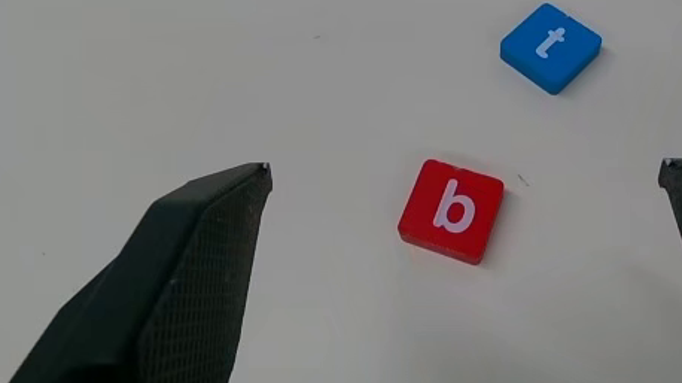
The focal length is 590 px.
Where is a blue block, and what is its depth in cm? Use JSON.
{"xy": [550, 48], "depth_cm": 24.3}
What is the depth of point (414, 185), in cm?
22.3
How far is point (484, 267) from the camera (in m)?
0.21
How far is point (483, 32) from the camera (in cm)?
26.7
